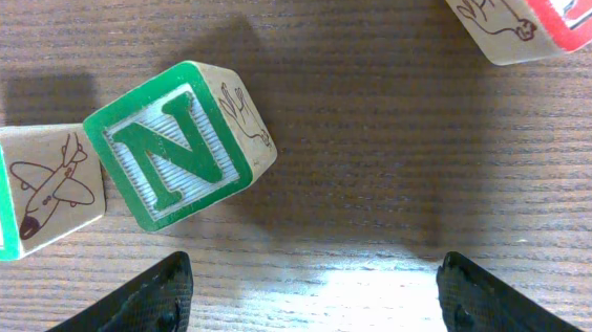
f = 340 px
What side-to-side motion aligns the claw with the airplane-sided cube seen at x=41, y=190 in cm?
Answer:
6.6cm left
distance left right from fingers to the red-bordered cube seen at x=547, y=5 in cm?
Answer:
4.4cm right
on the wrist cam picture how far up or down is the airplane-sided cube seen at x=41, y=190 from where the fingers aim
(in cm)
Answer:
2.7cm up
